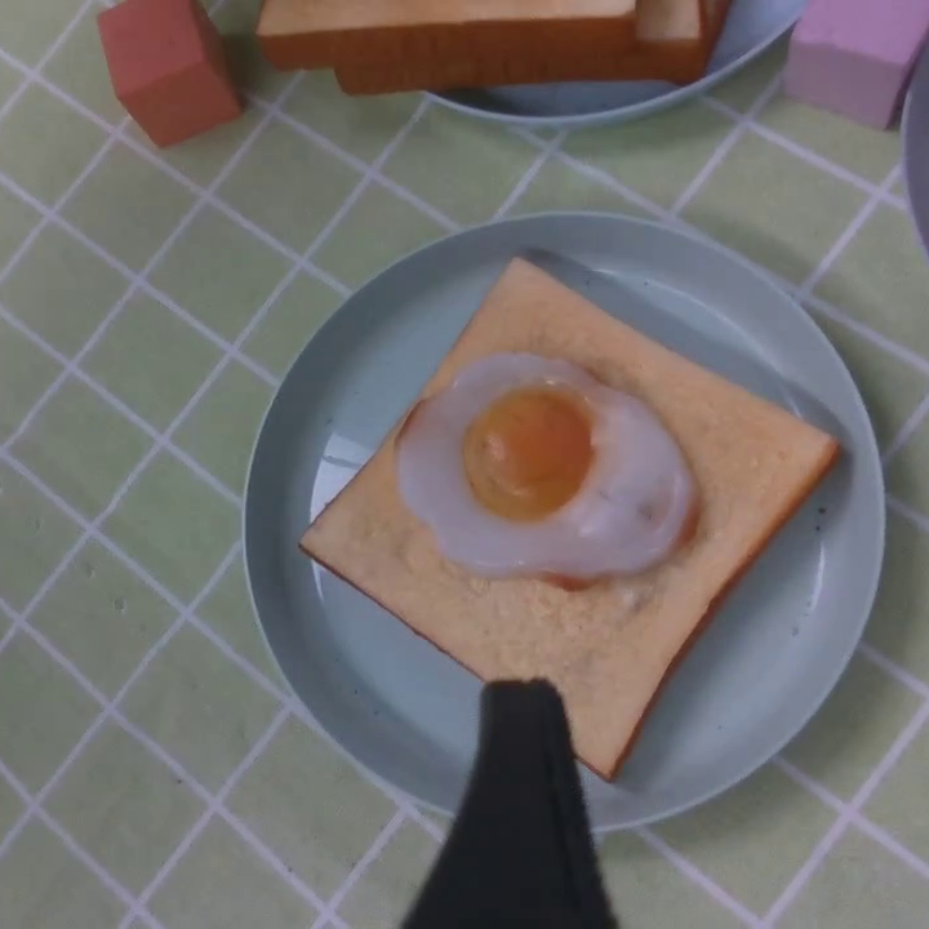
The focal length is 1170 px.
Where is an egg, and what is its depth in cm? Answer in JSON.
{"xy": [543, 469], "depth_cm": 33.9}
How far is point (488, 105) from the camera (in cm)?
39.5
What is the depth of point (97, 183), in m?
0.440
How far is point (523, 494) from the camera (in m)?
0.341
